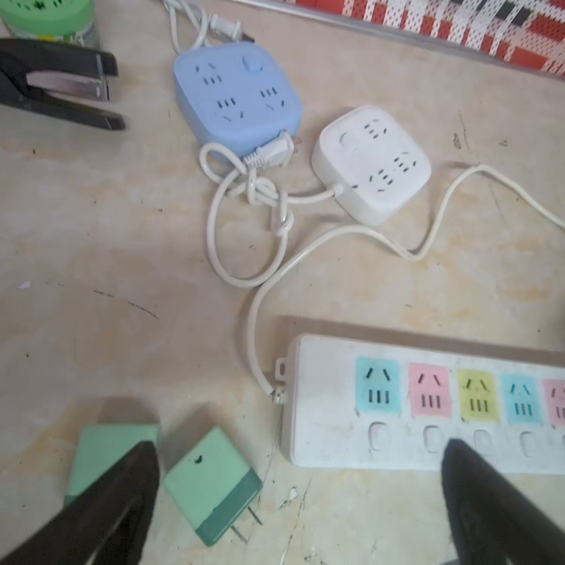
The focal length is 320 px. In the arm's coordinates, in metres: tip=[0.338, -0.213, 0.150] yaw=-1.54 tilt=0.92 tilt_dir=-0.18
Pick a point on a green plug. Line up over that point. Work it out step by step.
Green plug: at (210, 484)
Going straight down, the gripper lands at: (243, 446)
Gap right in the picture: about -0.021 m
Gap up in the picture: about -0.017 m
Picture right, in the arm's axes = (cos(yaw), sin(yaw)) = (cos(-1.54), sin(-1.54)) = (0.031, -1.000)
Picture up, in the arm's axes = (-sin(yaw), cos(yaw)) = (1.000, 0.031)
Move = gap right * picture right + gap up * picture up = -0.021 * (0.031, -1.000) + (-0.017) * (1.000, 0.031) = (-0.018, 0.020) m
New position = tip + move = (0.338, -0.213) + (-0.018, 0.020) = (0.320, -0.193) m
Distance to move = sqrt((-0.018)^2 + 0.020^2) = 0.027 m
Lined up before moving (within 0.02 m)? 0.027 >= 0.02, so no
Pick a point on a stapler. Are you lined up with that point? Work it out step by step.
Stapler: at (37, 83)
Going straight down, the gripper lands at: (243, 446)
Gap right in the picture: about -0.171 m
Gap up in the picture: about 0.230 m
Picture right, in the arm's axes = (cos(yaw), sin(yaw)) = (cos(-1.54), sin(-1.54)) = (0.031, -1.000)
Picture up, in the arm's axes = (-sin(yaw), cos(yaw)) = (1.000, 0.031)
Move = gap right * picture right + gap up * picture up = -0.171 * (0.031, -1.000) + 0.230 * (1.000, 0.031) = (0.225, 0.178) m
New position = tip + move = (0.338, -0.213) + (0.225, 0.178) = (0.563, -0.035) m
Distance to move = sqrt(0.225^2 + 0.178^2) = 0.287 m
Lined up (within 0.02 m)? 0.287 >= 0.02, so no
